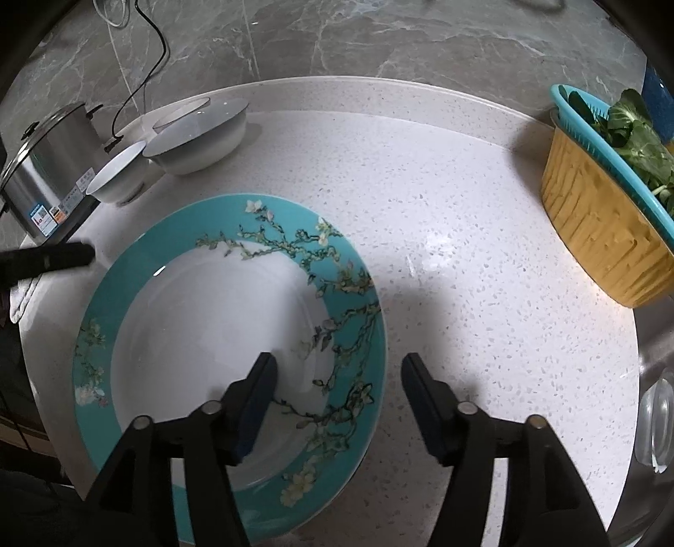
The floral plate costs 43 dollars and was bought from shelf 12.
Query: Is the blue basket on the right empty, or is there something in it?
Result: The blue basket has green leaves in it.
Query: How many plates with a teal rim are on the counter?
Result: There is one plate with a teal rim.
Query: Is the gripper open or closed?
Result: The gripper is open.
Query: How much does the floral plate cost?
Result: The floral plate costs 43 dollars.
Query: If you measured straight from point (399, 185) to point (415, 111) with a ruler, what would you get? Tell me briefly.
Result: Taking depth into account, point (399, 185) and point (415, 111) are 15.4 cm apart.
